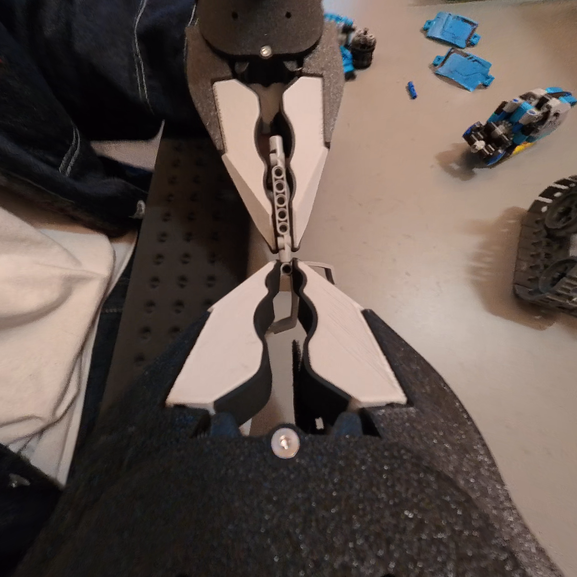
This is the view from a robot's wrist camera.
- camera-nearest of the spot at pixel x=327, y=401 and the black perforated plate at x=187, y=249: the spot at pixel x=327, y=401
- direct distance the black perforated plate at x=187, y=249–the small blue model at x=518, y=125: 31.2 centimeters
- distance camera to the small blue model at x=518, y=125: 21.4 centimeters
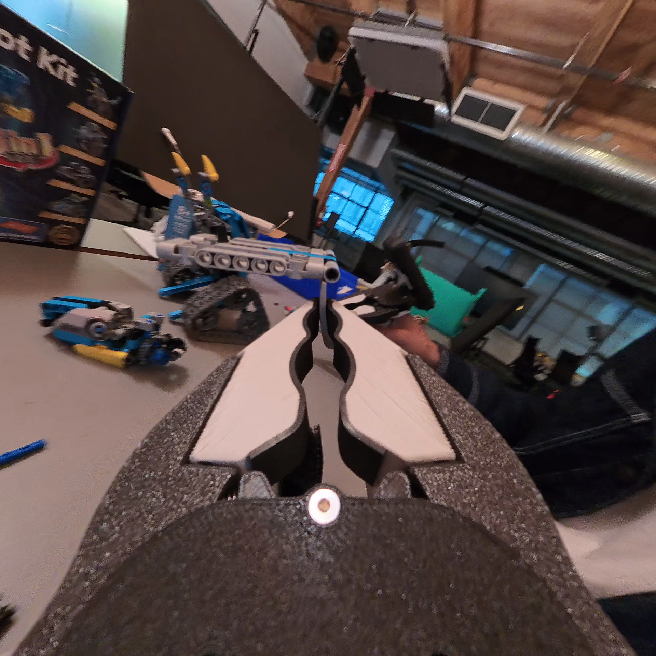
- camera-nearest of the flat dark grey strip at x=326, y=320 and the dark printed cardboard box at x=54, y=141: the flat dark grey strip
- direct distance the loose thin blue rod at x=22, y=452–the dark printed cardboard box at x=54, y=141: 34.6 centimeters
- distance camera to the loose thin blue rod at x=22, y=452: 15.3 centimeters
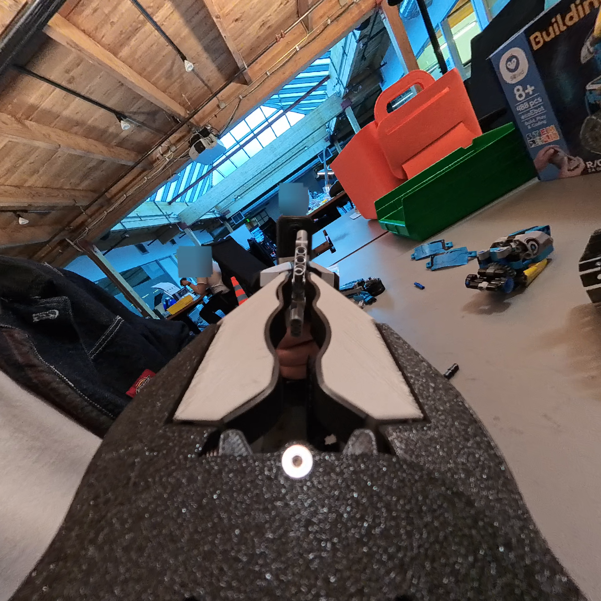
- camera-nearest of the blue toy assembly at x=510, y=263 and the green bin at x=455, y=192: the blue toy assembly
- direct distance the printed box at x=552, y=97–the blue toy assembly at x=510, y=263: 30.1 centimeters
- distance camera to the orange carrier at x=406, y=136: 64.0 centimeters
